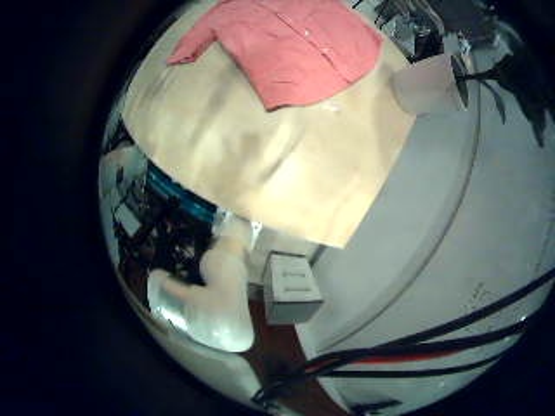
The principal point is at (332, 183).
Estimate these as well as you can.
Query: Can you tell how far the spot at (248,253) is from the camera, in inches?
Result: It's about 9.1 inches away.
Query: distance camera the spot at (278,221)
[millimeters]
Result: The depth is 322 millimeters.
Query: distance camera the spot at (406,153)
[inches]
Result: 35.5 inches.
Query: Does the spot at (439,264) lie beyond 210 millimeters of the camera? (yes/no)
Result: yes
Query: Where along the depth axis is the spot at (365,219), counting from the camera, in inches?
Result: 37.9 inches from the camera.
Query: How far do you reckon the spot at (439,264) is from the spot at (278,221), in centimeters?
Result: That's roughly 75.6 centimeters.
